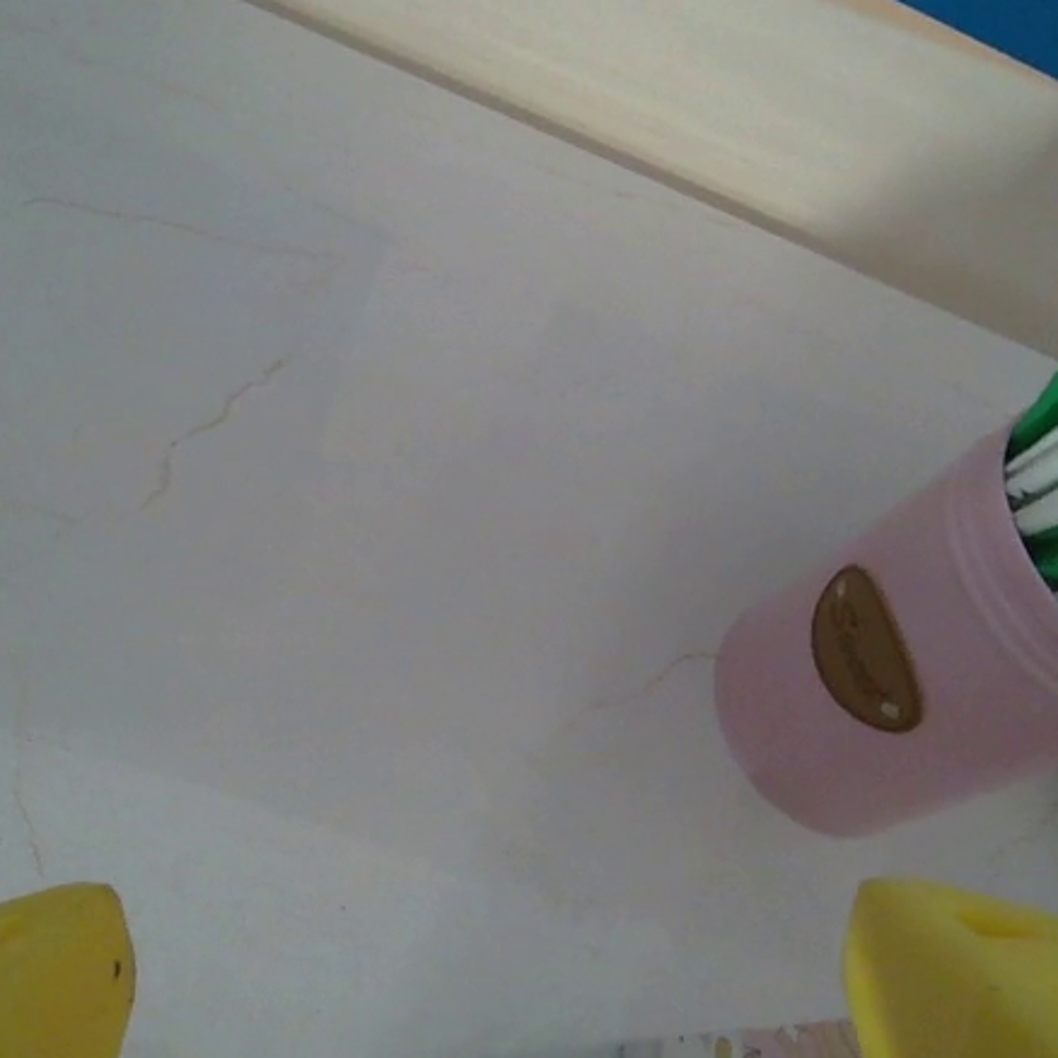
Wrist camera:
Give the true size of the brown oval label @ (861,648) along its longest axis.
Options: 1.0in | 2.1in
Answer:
2.1in
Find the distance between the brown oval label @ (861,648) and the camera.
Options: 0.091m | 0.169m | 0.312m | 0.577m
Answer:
0.312m
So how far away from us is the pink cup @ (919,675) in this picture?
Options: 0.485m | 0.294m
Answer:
0.294m
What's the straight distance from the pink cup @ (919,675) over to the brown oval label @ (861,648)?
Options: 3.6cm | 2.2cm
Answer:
2.2cm
